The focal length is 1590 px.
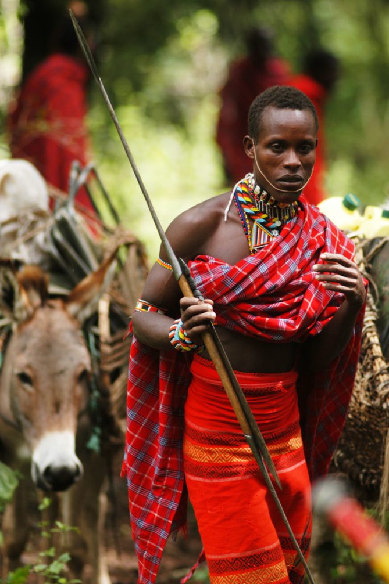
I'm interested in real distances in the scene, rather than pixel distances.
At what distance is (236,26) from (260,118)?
1230 cm

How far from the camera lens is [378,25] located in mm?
19033

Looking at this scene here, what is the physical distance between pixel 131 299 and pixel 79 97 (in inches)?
251

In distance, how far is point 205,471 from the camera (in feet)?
17.1

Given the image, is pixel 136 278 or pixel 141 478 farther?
pixel 136 278

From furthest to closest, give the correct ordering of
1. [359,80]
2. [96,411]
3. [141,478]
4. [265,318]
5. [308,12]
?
[359,80], [308,12], [96,411], [141,478], [265,318]

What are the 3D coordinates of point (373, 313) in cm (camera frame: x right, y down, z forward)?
(72, 9, 638)

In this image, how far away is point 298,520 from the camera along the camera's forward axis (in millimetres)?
5383

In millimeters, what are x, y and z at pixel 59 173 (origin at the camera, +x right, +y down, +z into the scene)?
(-1202, -1060, 14187)

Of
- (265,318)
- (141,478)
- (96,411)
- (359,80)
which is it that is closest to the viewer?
(265,318)

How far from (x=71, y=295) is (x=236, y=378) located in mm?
2671

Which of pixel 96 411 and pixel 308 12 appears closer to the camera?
pixel 96 411

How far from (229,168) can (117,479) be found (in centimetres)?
521

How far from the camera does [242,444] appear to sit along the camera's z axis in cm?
511

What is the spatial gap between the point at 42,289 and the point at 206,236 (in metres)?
2.36

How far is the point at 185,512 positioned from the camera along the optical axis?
583cm

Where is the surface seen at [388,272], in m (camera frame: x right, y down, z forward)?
(0.80, -0.08, 6.55)

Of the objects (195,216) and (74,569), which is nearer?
(195,216)

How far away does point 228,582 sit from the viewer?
5066mm

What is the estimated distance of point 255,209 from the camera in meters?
5.14

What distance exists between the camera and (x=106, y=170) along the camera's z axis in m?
23.1

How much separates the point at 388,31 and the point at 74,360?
18.2m

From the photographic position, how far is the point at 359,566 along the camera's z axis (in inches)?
315
